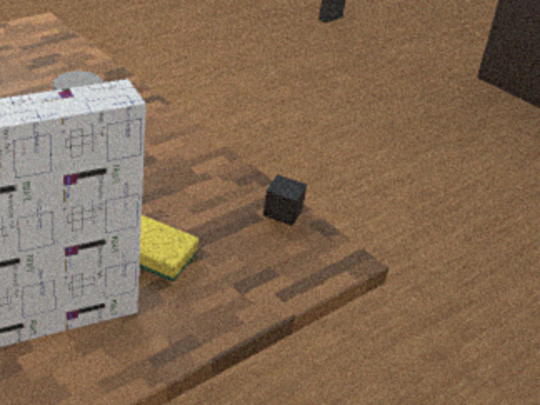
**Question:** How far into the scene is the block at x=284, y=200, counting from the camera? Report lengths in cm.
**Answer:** 109.2

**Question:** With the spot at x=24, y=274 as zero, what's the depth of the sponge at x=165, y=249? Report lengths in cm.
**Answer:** 17.4

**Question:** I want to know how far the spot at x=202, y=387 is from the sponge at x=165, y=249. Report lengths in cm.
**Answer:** 83.4

